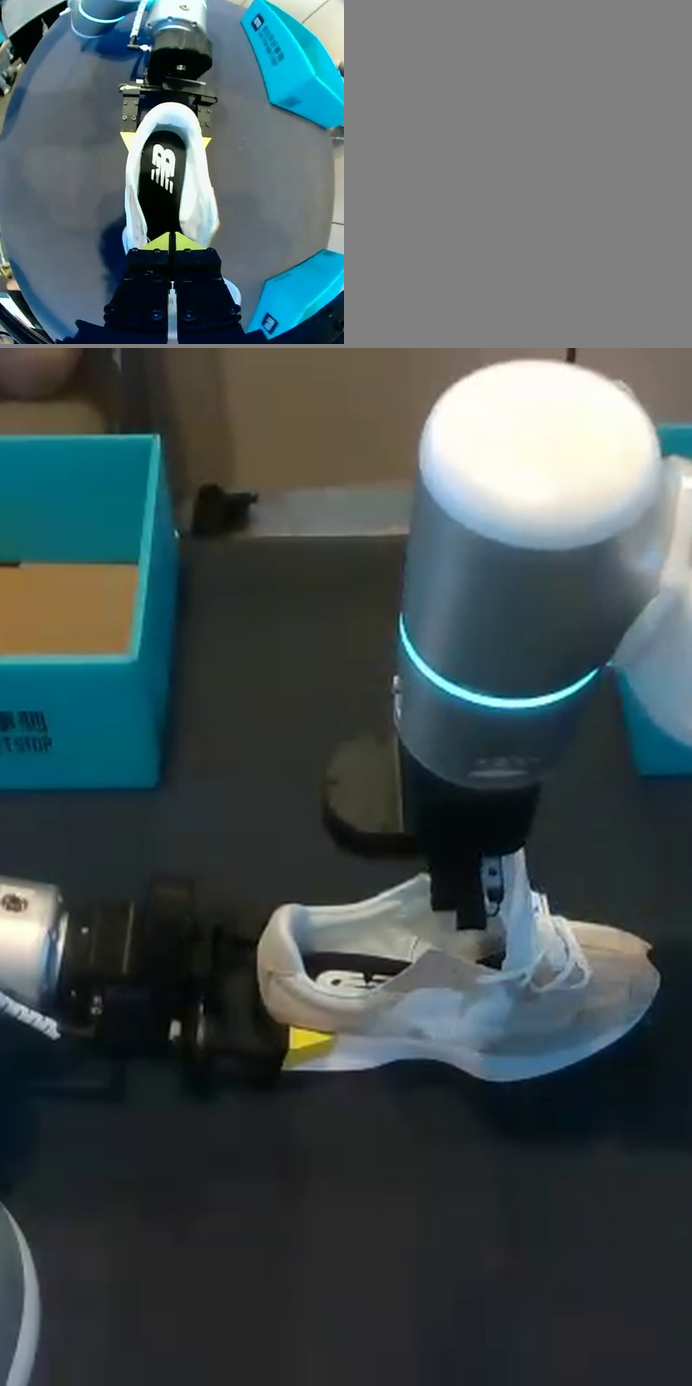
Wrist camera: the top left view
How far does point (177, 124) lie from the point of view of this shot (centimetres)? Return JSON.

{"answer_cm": 15.4}

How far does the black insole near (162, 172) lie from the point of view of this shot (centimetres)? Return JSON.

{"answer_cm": 19.9}

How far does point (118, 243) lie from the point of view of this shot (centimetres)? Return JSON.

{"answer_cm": 22.3}

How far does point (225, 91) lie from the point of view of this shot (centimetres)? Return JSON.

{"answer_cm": 26.5}

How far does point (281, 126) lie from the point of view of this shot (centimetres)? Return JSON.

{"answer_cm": 27.9}

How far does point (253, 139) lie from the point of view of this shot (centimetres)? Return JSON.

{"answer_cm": 26.5}

